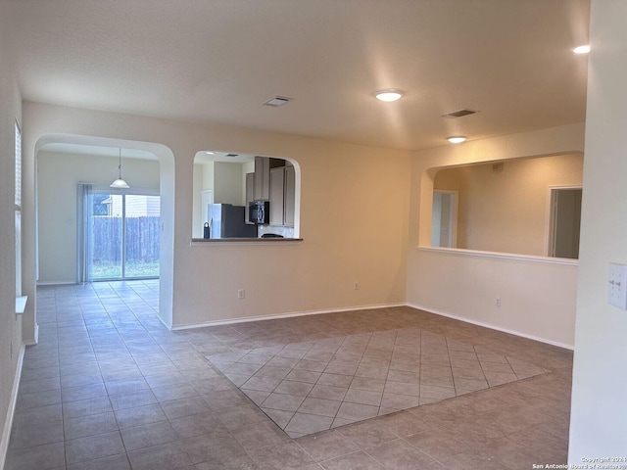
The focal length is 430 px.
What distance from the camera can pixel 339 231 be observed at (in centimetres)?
604

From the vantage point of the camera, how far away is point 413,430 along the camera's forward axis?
8.93 ft

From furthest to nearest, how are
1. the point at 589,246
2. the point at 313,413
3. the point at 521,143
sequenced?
1. the point at 521,143
2. the point at 313,413
3. the point at 589,246

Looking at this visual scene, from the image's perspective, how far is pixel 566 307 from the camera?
15.3ft

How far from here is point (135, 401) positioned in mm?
3037

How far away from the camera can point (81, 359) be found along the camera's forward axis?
12.8 feet

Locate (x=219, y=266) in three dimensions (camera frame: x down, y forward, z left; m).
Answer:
(0.38, 5.18, 1.12)

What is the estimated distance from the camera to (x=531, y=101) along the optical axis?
3.69m

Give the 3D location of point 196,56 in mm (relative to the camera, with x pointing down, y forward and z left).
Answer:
(-1178, 2846, 772)

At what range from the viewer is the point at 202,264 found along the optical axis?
5078 mm

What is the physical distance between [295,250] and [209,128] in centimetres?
186

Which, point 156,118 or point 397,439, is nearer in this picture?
point 397,439

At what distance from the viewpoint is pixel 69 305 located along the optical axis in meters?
6.18

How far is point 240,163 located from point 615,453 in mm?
8420

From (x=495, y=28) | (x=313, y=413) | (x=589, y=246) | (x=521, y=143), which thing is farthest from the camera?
(x=521, y=143)

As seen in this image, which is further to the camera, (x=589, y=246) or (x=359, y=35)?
(x=359, y=35)

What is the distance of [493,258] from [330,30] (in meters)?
4.00

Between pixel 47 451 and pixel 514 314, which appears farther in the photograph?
pixel 514 314

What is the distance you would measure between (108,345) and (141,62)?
2819mm

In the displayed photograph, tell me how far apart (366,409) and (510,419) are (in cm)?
96

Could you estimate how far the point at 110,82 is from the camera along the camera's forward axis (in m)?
3.47

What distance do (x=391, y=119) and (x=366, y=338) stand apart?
237cm

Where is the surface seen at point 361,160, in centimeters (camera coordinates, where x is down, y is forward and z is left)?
(-107, 615, -68)
